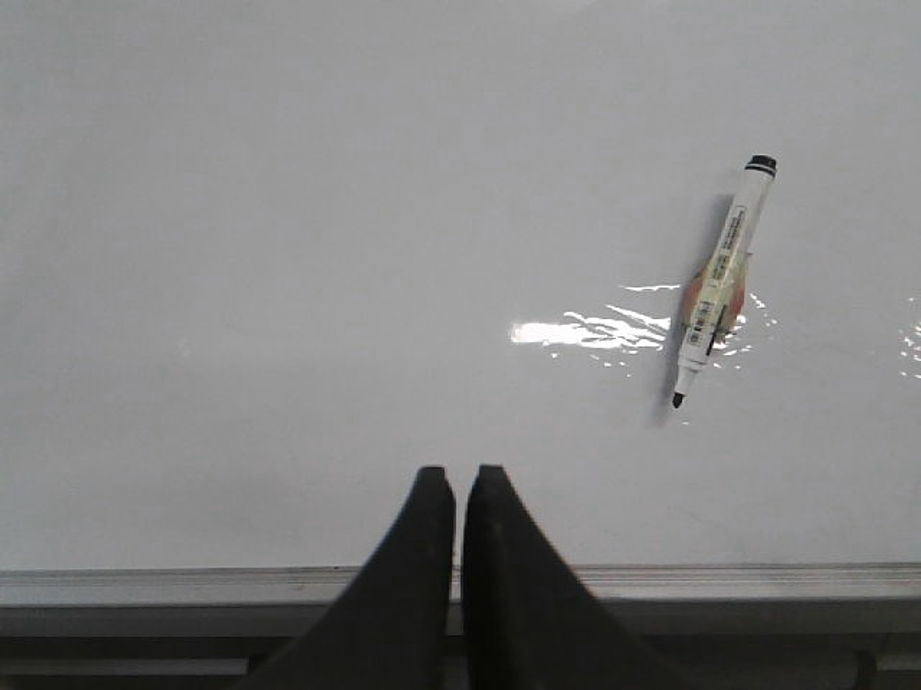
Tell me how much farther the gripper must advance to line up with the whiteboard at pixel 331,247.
288 mm
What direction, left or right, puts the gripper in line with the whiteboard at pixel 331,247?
Left
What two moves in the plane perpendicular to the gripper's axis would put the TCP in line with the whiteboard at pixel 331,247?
Left 68 mm; down 31 mm
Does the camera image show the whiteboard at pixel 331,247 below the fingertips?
No
